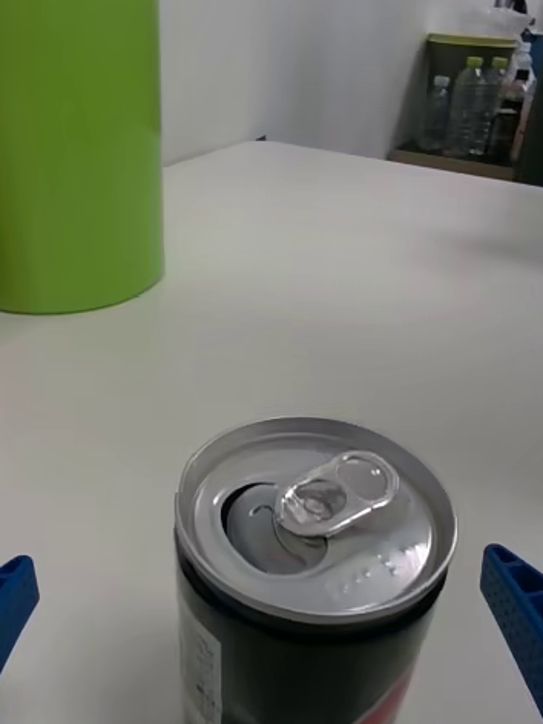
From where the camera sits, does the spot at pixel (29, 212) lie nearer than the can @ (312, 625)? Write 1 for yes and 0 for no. 0
